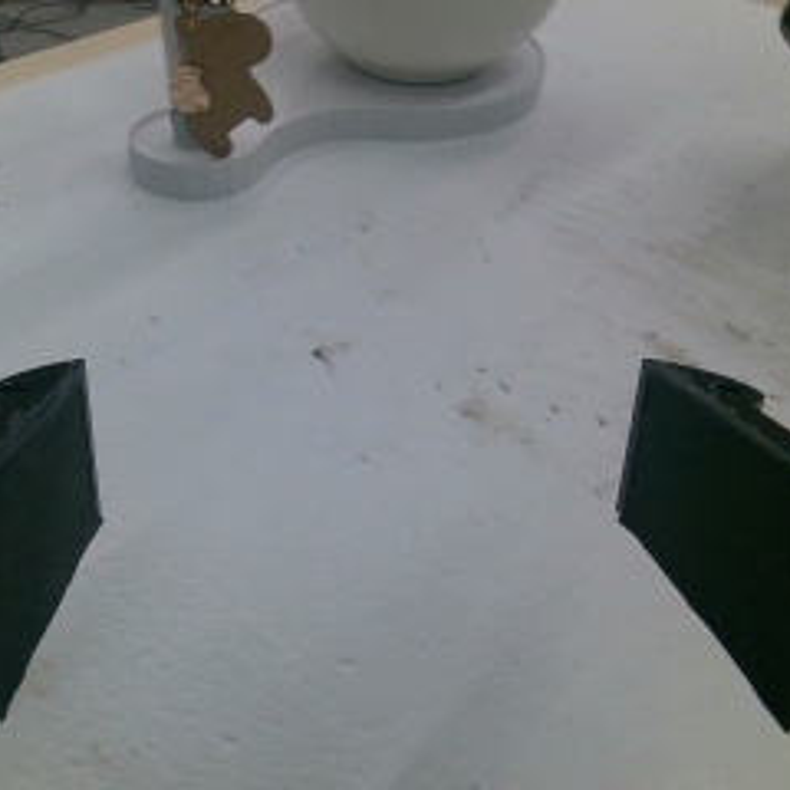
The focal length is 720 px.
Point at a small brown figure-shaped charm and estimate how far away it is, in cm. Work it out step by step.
Pixel: (225, 37)
Edge pixels: (172, 79), (255, 79)
Size in the image = 255 - 172 = 83 px
Physical size: about 3.1 cm
Depth = focal length * physical size / size in the image = 720 * 3.1 / 83 = 26.9 cm
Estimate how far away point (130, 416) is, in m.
0.21
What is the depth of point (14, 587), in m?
0.08
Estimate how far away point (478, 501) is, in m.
0.19
